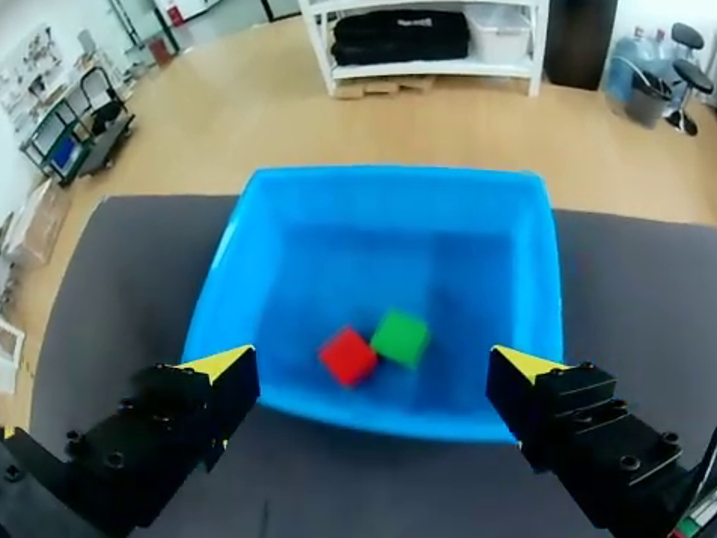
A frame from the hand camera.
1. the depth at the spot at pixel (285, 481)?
approx. 20.5 cm
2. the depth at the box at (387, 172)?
approx. 21.4 cm
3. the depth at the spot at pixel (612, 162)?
approx. 103.5 cm
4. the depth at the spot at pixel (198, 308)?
approx. 20.3 cm
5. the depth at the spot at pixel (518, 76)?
approx. 124.2 cm
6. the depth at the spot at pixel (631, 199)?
approx. 94.3 cm
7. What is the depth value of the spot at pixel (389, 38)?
approx. 128.6 cm
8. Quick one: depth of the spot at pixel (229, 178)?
approx. 149.0 cm
